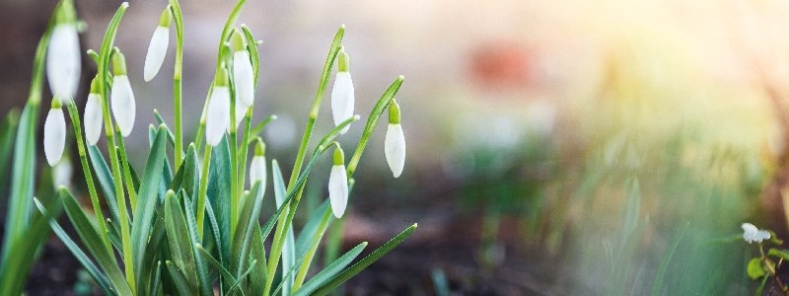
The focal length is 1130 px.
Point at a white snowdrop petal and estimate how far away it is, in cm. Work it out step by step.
Location: (63, 61)
Edges: (63, 99), (64, 24)
Apparent size = √((64 − 63)² + (99 − 24)²) = 75 px
Real size ≈ 2.1 cm
Distance from the camera = focal length × real size ÷ apparent size = 1130 × 2.1 ÷ 75 = 31.6 cm
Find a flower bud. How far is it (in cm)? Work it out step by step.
Location: (342, 92)
Edges: (341, 133), (342, 48)
Apparent size = √((342 − 341)² + (133 − 48)²) = 85 px
Real size ≈ 2.7 cm
Distance from the camera = focal length × real size ÷ apparent size = 1130 × 2.7 ÷ 85 = 35.9 cm
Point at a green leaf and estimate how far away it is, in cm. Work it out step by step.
Location: (147, 197)
Edges: (135, 268), (161, 126)
Apparent size = √((161 − 135)² + (268 − 126)²) = 144 px
Real size ≈ 4.5 cm
Distance from the camera = focal length × real size ÷ apparent size = 1130 × 4.5 ÷ 144 = 35.3 cm
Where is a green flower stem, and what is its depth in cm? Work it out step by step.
Location: (353, 165)
Edges: (294, 289), (400, 76)
Apparent size = √((400 − 294)² + (289 − 76)²) = 238 px
Real size ≈ 7.6 cm
Distance from the camera = focal length × real size ÷ apparent size = 1130 × 7.6 ÷ 238 = 36.1 cm
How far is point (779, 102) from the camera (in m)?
0.470
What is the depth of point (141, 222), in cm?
36.0
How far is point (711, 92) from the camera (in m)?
0.513
